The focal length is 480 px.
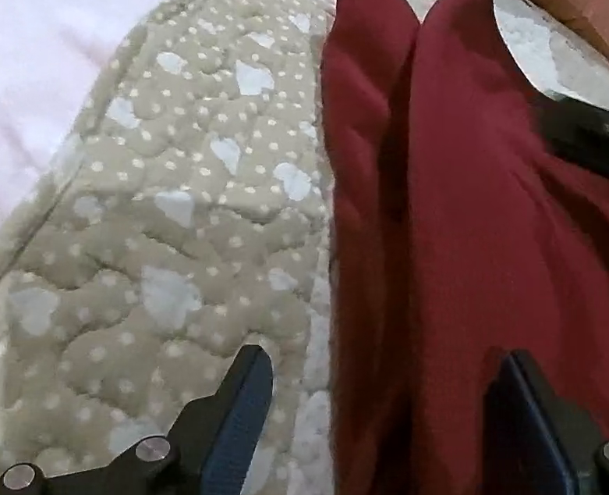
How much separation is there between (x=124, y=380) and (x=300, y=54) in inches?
6.14

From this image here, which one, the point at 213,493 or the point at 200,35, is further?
the point at 200,35

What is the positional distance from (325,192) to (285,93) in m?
0.046

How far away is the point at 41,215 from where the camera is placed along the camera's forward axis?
0.110 metres

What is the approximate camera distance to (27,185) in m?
0.112

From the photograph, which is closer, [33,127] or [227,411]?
[227,411]

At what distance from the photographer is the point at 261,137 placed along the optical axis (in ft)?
0.546

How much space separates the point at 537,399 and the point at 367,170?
0.328 ft

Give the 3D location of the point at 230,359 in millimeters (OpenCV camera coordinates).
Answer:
(-19, 28, 120)

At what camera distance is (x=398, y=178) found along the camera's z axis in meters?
0.158

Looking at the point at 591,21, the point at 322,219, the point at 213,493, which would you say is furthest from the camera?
the point at 591,21

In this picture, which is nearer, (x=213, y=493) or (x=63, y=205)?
(x=213, y=493)

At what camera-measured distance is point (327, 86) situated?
190 mm

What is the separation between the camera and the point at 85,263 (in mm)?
112

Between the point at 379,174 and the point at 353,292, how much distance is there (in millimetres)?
43

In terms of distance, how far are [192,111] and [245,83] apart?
3.0 centimetres

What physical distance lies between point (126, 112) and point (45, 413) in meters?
0.089

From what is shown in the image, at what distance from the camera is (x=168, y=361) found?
11.2 centimetres

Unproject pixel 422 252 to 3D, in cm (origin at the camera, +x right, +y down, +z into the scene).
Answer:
(2.9, 0.1, 11.6)

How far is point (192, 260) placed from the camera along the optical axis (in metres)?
0.129

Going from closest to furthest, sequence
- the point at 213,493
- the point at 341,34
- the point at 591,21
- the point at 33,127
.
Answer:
the point at 213,493 → the point at 33,127 → the point at 341,34 → the point at 591,21

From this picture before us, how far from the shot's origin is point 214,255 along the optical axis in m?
0.134

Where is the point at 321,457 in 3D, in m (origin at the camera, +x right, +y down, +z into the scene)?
(0.003, 0.054, 0.116)
